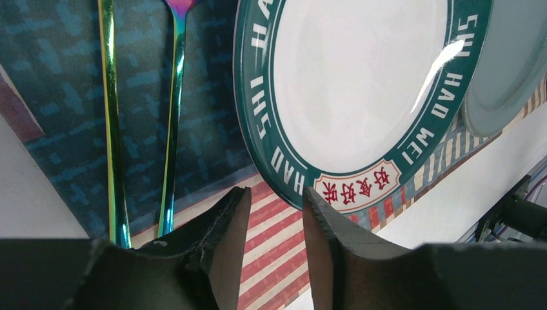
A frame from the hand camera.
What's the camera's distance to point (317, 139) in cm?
17.0
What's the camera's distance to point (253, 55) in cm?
11.2
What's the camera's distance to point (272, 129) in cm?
14.0
